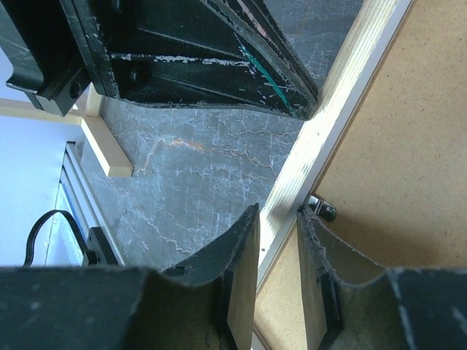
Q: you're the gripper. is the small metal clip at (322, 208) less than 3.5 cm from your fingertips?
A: Yes
